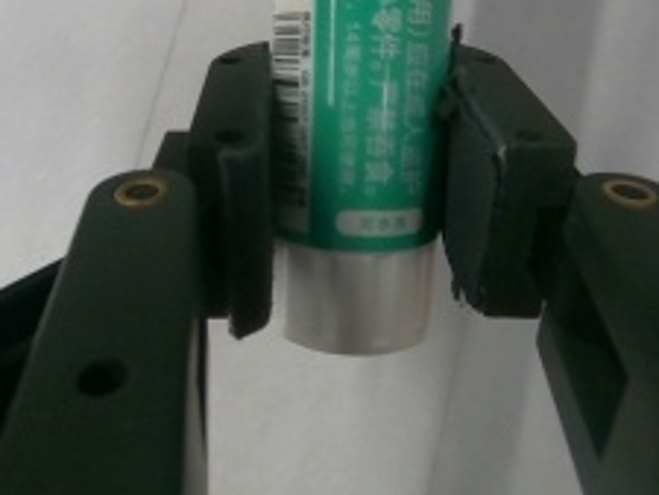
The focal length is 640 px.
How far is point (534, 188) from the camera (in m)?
0.077
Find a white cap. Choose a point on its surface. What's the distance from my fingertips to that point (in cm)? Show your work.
Where the fingertips would meet: pixel (335, 130), depth ≈ 10.8 cm
White cap: pixel (355, 294), depth ≈ 8.6 cm
Ahead = object depth - fingertip depth = 8.6 - 10.8 = -2.2 cm
Right of the fingertips ≈ 0.2 cm
Down from the fingertips ≈ 2.3 cm
Distance = √(ahead² + right² + down²) = √((-2.2)² + 0.2² + 2.3²) = 3.2 cm
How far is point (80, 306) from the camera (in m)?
0.059
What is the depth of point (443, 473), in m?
0.129
